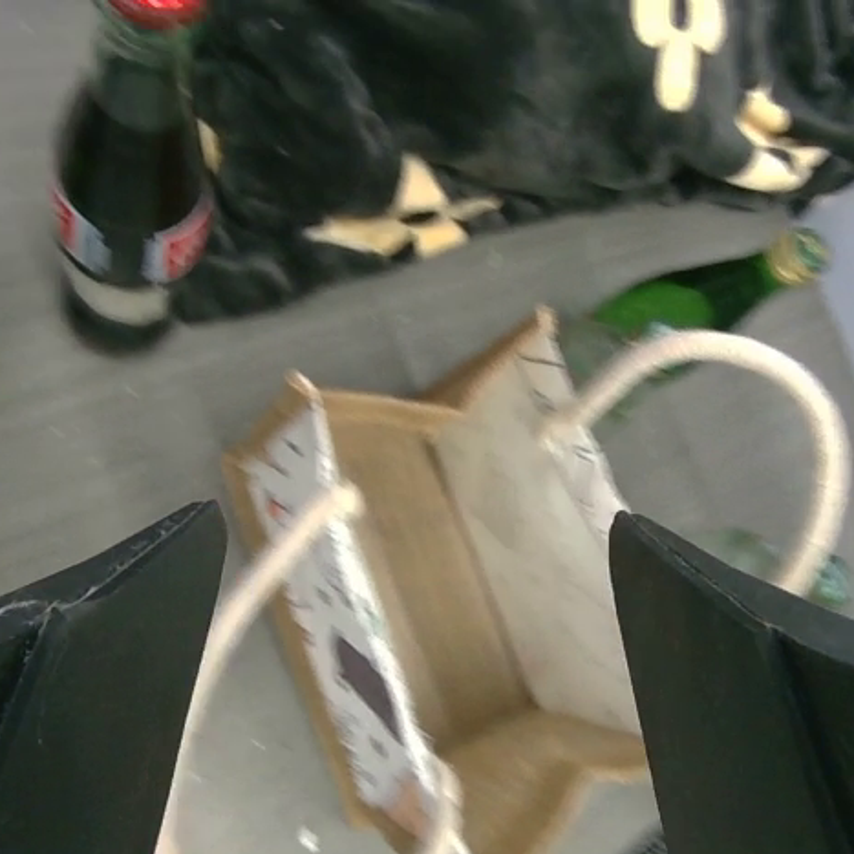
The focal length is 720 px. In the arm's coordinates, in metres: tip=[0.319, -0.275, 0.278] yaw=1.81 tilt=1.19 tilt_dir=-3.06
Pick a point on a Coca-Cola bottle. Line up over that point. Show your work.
Coca-Cola bottle: at (130, 200)
Spot straight below the gripper: (232, 598)
Error right in the picture ≈ -0.069 m
Error up in the picture ≈ 0.123 m
Picture right, in the arm's axes = (cos(yaw), sin(yaw)) = (cos(1.81), sin(1.81)) = (-0.237, 0.972)
Picture up, in the arm's axes = (-sin(yaw), cos(yaw)) = (-0.972, -0.237)
Move = error right · picture right + error up · picture up = -0.069 · (-0.237, 0.972) + 0.123 · (-0.972, -0.237) = (-0.103, -0.096) m
New position = tip + move = (0.319, -0.275) + (-0.103, -0.096) = (0.216, -0.371) m
Distance to move = √((-0.103)² + (-0.096)²) = 0.141 m
Lined up already (within 0.02 m)? 0.141 ≥ 0.02, so no
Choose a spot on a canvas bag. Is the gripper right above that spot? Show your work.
Canvas bag: at (529, 503)
Spot straight below the gripper: (232, 598)
Error right in the picture ≈ 0.147 m
Error up in the picture ≈ 0.053 m
Picture right, in the arm's axes = (cos(yaw), sin(yaw)) = (cos(1.81), sin(1.81)) = (-0.237, 0.972)
Picture up, in the arm's axes = (-sin(yaw), cos(yaw)) = (-0.972, -0.237)
Move = error right · picture right + error up · picture up = 0.147 · (-0.237, 0.972) + 0.053 · (-0.972, -0.237) = (-0.086, 0.130) m
New position = tip + move = (0.319, -0.275) + (-0.086, 0.130) = (0.233, -0.145) m
Distance to move = √((-0.086)² + 0.130²) = 0.156 m
Lined up (within 0.02 m)? 0.156 ≥ 0.02, so no
